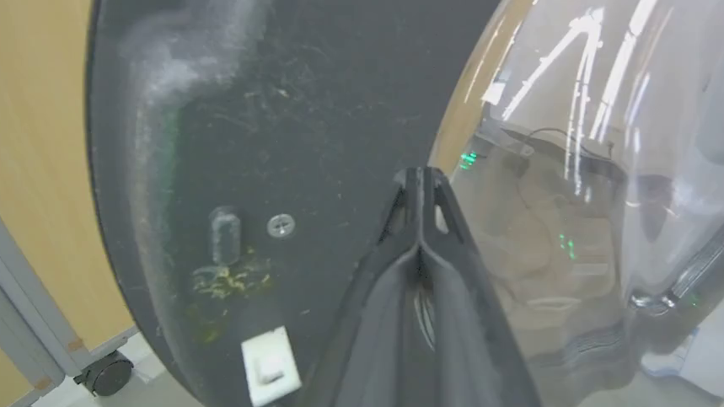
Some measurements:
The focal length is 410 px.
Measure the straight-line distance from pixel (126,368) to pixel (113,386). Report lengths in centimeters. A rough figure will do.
3 centimetres
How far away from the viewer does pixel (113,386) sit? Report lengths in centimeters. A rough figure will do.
75 centimetres
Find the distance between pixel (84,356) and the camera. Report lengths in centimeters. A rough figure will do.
72 centimetres
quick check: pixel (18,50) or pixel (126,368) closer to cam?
Pixel (18,50)
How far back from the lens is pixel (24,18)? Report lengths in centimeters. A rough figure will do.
48 centimetres
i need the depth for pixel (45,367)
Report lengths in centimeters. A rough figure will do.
68 centimetres
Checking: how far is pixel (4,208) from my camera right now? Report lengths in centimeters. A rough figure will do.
55 centimetres
